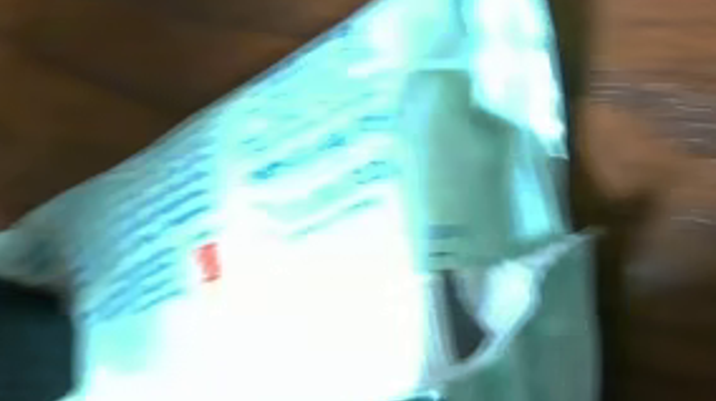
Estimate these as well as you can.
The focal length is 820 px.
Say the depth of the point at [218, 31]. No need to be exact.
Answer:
Approximately 14 cm.
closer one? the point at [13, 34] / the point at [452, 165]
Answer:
The point at [452, 165].
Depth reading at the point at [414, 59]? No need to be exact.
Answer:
Approximately 10 cm.
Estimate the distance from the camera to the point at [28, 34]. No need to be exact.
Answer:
Approximately 18 cm.
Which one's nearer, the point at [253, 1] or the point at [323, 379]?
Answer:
The point at [323, 379].
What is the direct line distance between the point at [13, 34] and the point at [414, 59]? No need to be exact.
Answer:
Approximately 12 cm.
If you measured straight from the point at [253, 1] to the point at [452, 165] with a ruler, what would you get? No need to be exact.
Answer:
Approximately 6 cm.
